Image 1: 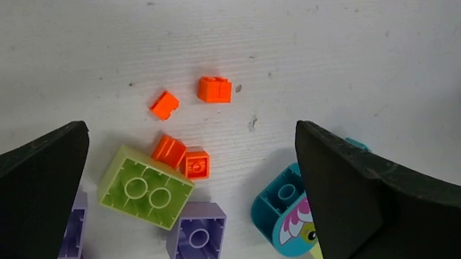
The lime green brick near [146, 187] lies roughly 70 mm from the fingertips.
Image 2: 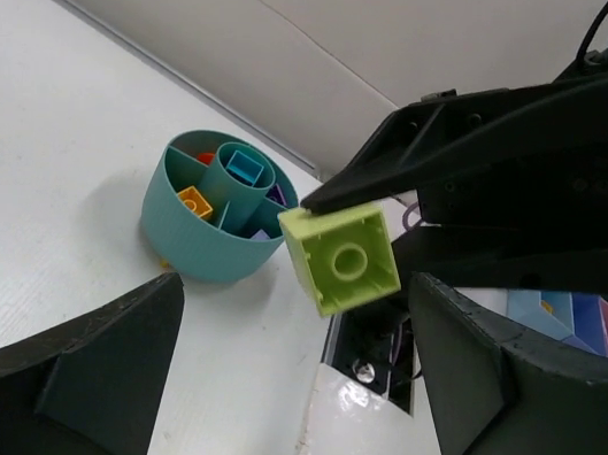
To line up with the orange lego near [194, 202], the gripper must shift left.
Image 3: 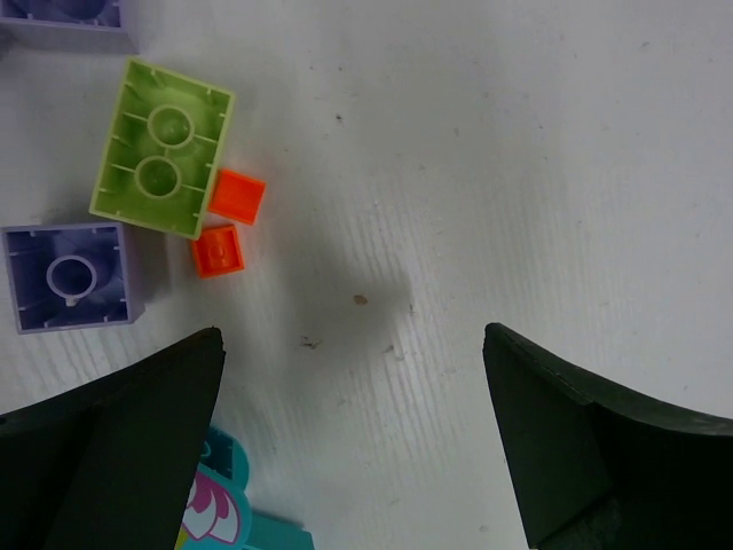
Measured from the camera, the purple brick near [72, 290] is 136 mm away.
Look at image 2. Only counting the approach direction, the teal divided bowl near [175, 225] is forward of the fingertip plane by 183 mm.
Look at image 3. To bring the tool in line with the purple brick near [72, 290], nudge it left.
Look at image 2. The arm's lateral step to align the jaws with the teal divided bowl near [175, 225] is 117 mm to the left.
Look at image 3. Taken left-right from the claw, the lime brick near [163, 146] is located 57 mm to the left.
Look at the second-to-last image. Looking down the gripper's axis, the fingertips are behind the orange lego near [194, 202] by 207 mm.
